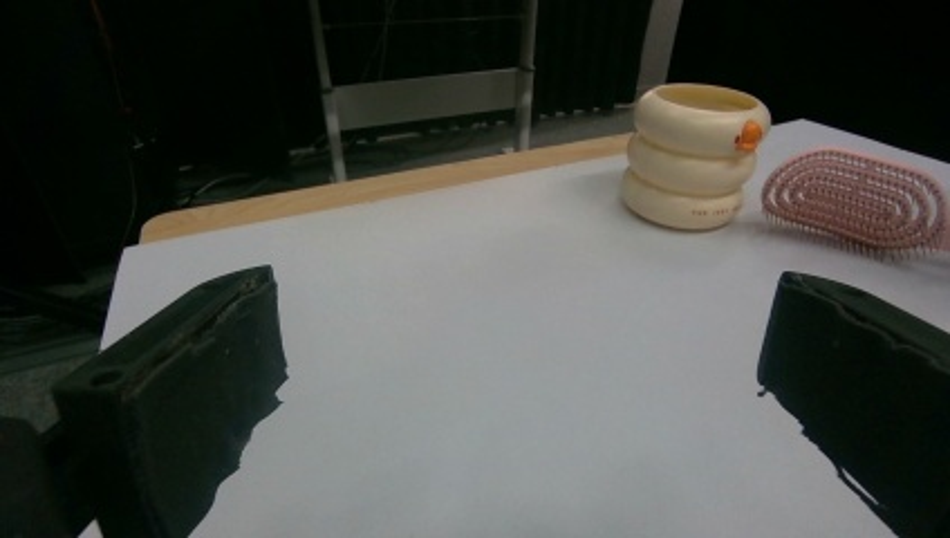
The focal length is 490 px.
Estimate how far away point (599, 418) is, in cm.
24.8
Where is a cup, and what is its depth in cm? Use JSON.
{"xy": [697, 158], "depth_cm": 36.8}
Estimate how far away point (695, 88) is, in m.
0.418
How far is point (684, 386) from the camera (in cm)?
26.7
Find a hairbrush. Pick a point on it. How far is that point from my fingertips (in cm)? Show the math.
Where the fingertips would meet: pixel (519, 298), depth ~ 11.2 cm
Hairbrush: pixel (857, 202), depth ~ 36.4 cm
Forward = object depth - fingertip depth = 36.4 - 11.2 = 25.2 cm
Right of the fingertips ~ 28.0 cm
Down from the fingertips ~ -5.7 cm
Total distance = sqrt(forward**2 + right**2 + down**2) = sqrt(25.2**2 + 28.0**2 + (-5.7)**2) = 38.1 cm
